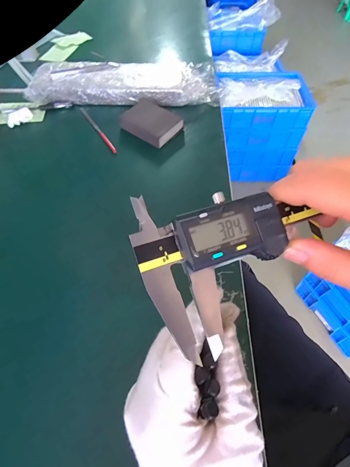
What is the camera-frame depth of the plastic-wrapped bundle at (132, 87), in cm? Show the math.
Opposite edges: (29, 83), (216, 84)
Real size parallel to the image plane ≈ 38.1 cm
Size in pixels = sqrt((216 - 29)^2 + (84 - 83)^2) = 187 px
Focal length ≈ 290 px
Depth = focal length * real size / size in pixels = 290 * 38.1 / 187 = 59.1 cm
